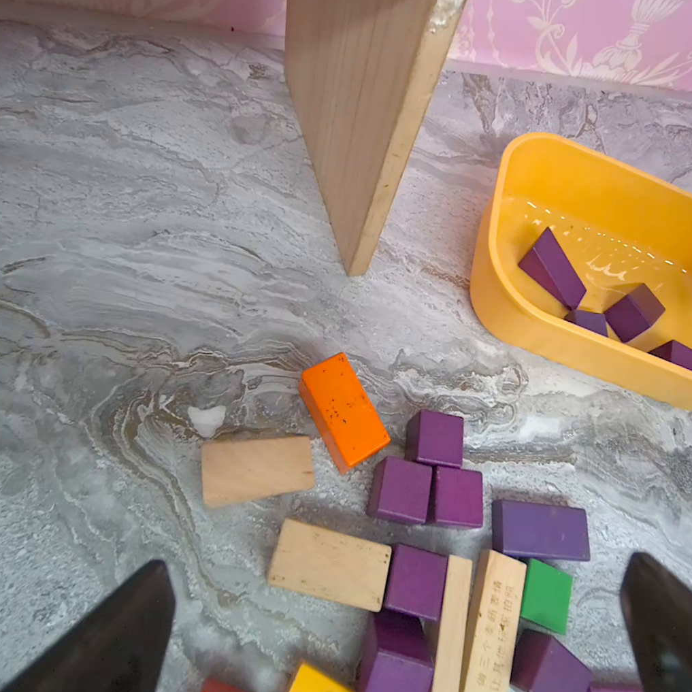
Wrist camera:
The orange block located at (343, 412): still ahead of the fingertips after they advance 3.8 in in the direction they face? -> yes
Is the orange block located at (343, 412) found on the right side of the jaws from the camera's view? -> no
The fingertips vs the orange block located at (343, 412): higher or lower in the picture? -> lower
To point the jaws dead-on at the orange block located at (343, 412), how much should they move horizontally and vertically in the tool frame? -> left by 1.3 in, down by 3.2 in
